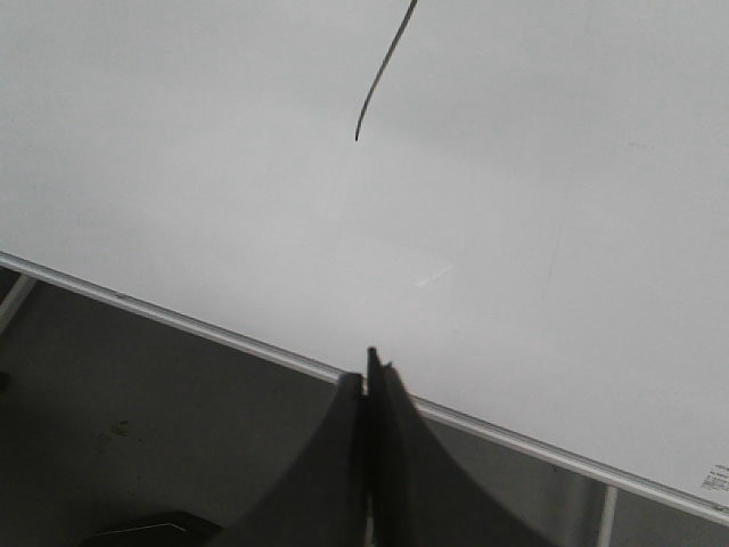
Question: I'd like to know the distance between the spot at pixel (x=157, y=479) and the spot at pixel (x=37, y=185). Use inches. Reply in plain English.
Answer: The straight-line distance between the spot at pixel (x=157, y=479) and the spot at pixel (x=37, y=185) is 31.1 inches.

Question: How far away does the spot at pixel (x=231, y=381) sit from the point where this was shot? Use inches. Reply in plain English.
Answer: The spot at pixel (x=231, y=381) is at a depth of 46.3 inches.

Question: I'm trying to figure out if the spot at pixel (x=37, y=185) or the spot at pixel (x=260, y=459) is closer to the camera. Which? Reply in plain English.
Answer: Comparing how far the spot at pixel (x=37, y=185) and the spot at pixel (x=260, y=459) are from the camera, the nearer is the spot at pixel (x=37, y=185).

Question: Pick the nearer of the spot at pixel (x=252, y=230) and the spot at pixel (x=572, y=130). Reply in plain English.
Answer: From the camera's viewpoint, the closer of the spot at pixel (x=252, y=230) and the spot at pixel (x=572, y=130) is the spot at pixel (x=572, y=130).

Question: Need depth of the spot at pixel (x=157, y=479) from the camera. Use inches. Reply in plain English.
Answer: In camera coordinates, the spot at pixel (x=157, y=479) has a depth of 43.4 inches.

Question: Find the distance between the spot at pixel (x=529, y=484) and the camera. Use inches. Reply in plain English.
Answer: Relative to the camera, the spot at pixel (x=529, y=484) sits at a depth of 42.5 inches.

